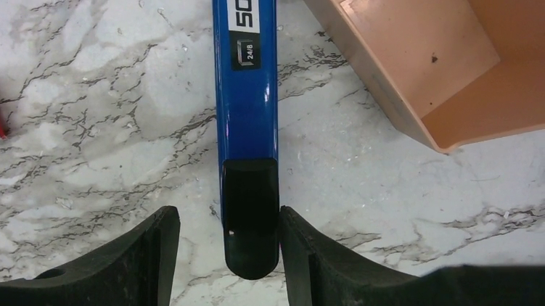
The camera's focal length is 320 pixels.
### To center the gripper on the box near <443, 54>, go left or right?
right

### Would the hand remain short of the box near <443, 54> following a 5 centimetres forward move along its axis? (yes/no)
yes

